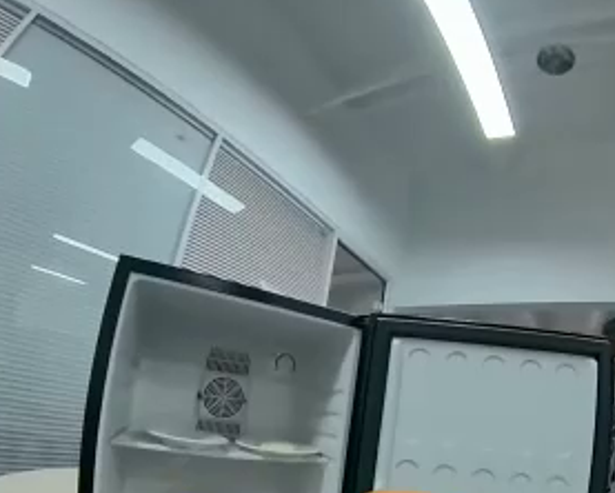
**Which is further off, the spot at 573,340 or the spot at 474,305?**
the spot at 474,305

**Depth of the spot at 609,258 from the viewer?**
~2.05 meters

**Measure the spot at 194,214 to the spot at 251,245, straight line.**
~0.40 meters

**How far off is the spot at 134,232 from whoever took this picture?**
~1.50 meters

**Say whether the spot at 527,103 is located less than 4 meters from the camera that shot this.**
yes

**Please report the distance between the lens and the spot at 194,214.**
~1.73 meters

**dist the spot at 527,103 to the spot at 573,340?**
~2.78 meters

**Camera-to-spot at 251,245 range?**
~2.00 meters

